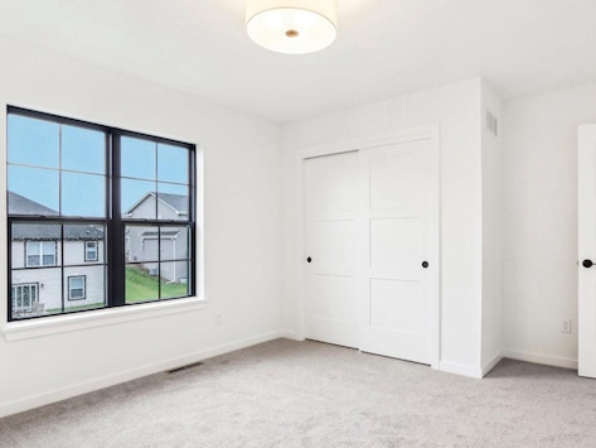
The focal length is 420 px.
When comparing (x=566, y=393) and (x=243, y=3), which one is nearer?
(x=243, y=3)

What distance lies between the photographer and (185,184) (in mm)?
4260

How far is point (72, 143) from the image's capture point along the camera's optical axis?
11.4 feet

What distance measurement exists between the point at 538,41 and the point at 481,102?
0.72 metres

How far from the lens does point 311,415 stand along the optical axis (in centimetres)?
280

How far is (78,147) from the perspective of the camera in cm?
351

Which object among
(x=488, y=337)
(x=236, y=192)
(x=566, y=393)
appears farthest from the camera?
(x=236, y=192)

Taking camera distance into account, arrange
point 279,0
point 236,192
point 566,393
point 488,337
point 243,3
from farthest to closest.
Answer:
point 236,192
point 488,337
point 566,393
point 243,3
point 279,0

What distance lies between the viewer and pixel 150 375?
372 centimetres

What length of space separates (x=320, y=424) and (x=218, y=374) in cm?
133

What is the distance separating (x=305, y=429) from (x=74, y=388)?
1.87 metres

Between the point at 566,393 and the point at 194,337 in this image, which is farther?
the point at 194,337

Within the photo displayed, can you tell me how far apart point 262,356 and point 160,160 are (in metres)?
2.17

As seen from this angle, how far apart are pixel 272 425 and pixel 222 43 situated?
265cm

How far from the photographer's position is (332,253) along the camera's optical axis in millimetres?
4688

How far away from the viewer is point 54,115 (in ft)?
11.0

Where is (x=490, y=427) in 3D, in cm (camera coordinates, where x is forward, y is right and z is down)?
(254, 123, 129)

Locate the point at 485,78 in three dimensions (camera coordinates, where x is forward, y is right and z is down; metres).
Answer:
(3.58, 1.65, -1.27)

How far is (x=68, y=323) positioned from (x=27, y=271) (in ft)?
1.58

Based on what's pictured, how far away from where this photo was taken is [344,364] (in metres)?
3.94

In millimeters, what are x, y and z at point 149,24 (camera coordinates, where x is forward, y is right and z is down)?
(2831, -967, -1302)

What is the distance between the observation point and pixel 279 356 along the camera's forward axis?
4.22 metres

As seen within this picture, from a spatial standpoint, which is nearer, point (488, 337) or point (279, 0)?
point (279, 0)
